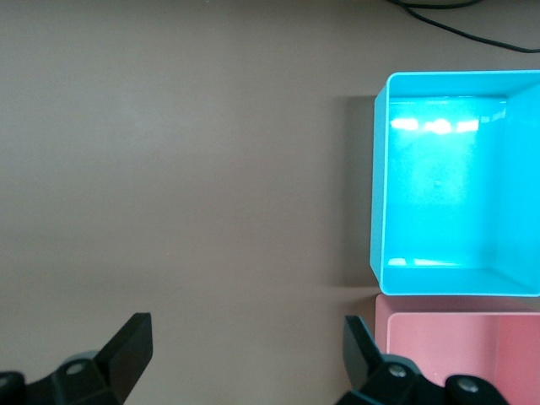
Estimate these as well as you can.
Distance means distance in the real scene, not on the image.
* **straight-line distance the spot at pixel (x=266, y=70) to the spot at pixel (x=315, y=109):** 11 cm
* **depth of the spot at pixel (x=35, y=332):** 62 cm
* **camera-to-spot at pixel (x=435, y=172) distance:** 56 cm
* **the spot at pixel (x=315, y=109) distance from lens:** 55 cm
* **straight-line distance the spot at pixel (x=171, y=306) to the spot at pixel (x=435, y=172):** 53 cm
